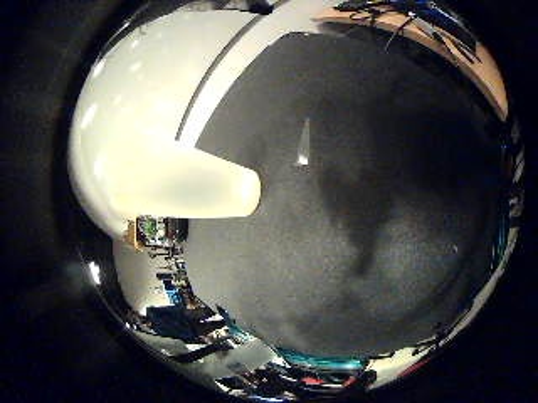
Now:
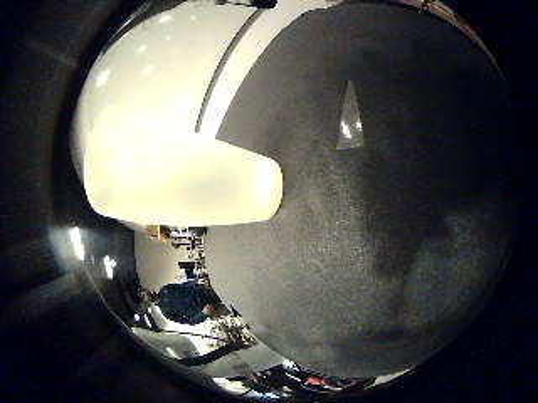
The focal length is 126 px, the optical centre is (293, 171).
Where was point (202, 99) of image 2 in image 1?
[185, 107]
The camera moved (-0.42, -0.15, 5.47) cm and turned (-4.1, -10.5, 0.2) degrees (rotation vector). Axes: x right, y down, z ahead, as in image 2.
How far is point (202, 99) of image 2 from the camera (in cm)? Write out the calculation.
Same point in image 1: (185, 107)
Lens distortion: too large to triangulate
Estimated depth ≈ 53.6 cm
